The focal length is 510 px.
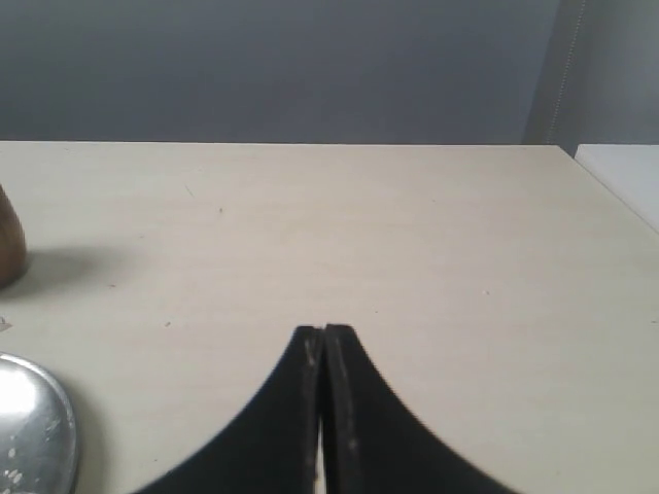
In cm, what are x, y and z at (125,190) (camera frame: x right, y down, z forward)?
(-22.1, -3.9, 55.6)

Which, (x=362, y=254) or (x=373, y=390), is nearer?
(x=373, y=390)

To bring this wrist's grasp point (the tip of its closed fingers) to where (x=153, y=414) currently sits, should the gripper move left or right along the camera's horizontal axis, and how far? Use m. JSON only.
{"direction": "left", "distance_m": 0.107}

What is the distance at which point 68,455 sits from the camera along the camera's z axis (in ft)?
0.920

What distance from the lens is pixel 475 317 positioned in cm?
40.0

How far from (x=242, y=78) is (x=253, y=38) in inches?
2.67

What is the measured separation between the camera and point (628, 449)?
1.006ft

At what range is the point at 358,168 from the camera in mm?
618

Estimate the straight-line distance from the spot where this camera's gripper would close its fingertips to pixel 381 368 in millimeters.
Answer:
246

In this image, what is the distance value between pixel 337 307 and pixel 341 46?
1.880 feet

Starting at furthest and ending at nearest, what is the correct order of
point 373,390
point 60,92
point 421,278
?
1. point 60,92
2. point 421,278
3. point 373,390

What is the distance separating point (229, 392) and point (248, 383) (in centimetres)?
1.4

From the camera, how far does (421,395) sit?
0.335 m

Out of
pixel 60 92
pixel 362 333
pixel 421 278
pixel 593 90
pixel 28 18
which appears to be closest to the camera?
pixel 362 333

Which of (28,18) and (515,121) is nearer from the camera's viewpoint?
(28,18)

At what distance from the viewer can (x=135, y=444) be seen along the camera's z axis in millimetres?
300

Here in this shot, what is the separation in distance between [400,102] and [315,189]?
417 millimetres

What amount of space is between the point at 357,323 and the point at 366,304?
0.080ft

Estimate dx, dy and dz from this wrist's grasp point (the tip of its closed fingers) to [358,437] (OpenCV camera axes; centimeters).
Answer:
(0.5, -0.2, -4.8)

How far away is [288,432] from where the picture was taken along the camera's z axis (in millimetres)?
73

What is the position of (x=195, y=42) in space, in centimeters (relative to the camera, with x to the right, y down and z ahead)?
(-21.2, -29.3, 81.5)

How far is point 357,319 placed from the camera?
0.394 meters

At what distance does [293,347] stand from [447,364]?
0.920 feet

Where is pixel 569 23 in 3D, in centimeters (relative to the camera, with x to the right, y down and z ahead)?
(41.6, -34.9, 88.0)

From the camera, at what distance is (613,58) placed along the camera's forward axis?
0.913 m

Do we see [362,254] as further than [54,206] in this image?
No

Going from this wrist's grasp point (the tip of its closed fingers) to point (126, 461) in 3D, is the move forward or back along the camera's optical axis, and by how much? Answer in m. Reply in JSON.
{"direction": "forward", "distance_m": 0.170}
